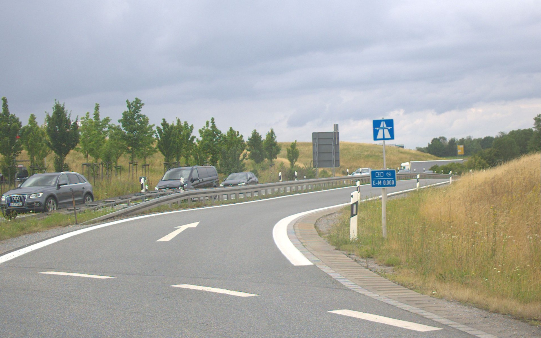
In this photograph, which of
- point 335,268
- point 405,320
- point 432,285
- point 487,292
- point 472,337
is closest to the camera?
point 472,337

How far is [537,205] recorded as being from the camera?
24.0 m

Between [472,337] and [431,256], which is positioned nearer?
[472,337]

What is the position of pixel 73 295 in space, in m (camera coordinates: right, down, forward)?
(-2.31, 1.53, 11.42)

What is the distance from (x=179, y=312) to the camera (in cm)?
992

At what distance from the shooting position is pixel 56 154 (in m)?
76.7

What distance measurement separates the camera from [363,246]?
1701 centimetres

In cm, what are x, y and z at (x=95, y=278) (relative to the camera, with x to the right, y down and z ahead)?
(-237, 153, 1319)

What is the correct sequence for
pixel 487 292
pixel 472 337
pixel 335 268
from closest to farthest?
pixel 472 337 → pixel 487 292 → pixel 335 268

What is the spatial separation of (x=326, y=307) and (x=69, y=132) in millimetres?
56124

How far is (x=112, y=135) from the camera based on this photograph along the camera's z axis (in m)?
78.8

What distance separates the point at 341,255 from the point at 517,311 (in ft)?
22.3

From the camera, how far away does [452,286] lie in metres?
11.6

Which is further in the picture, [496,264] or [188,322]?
[496,264]

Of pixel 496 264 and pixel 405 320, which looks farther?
pixel 496 264

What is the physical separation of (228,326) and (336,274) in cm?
429

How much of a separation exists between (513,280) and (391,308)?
2492 millimetres

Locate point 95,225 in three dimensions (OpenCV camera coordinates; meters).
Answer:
(-4.68, 1.61, 26.14)

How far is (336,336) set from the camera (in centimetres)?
842

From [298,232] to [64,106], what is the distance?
150 feet

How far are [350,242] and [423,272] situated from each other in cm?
431

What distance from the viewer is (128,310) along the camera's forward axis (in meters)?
10.1

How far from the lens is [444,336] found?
843cm
